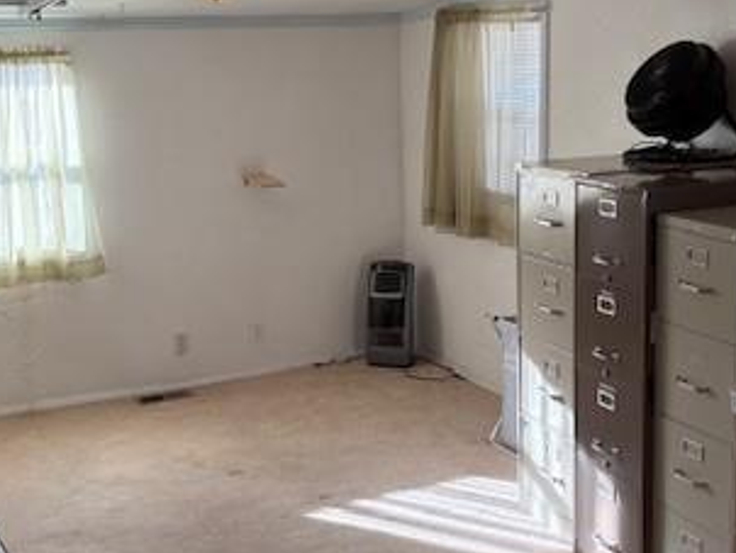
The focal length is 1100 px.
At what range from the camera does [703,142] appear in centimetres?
411

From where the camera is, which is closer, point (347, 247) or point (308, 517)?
point (308, 517)

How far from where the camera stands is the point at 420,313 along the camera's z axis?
6569 mm

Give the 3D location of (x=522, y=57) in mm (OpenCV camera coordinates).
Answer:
(759, -1074, 5324)

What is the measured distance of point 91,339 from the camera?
6074mm

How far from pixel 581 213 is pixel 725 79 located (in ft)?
2.62

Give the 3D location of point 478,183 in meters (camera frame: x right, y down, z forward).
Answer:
(0.59, -0.49, 5.78)

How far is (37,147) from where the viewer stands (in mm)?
5760

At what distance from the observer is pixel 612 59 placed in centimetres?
465

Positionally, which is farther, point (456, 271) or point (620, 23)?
point (456, 271)

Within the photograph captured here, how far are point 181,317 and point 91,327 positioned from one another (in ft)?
1.63

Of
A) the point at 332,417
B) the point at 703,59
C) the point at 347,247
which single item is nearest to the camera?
the point at 703,59

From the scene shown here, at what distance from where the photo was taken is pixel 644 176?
11.8 ft

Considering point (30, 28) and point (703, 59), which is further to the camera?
point (30, 28)

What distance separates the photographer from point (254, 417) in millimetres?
5656

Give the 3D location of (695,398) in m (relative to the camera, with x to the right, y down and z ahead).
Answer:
(1.00, 0.37, 3.31)

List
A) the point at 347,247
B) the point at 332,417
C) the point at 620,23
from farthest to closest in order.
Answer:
the point at 347,247 > the point at 332,417 > the point at 620,23

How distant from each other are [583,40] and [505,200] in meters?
1.06

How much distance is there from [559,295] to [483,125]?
198 centimetres

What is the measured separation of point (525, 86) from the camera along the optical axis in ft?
17.5

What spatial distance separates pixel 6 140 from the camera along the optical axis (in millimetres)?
5683

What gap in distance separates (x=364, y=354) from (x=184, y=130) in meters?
1.70

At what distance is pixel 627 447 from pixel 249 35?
352cm
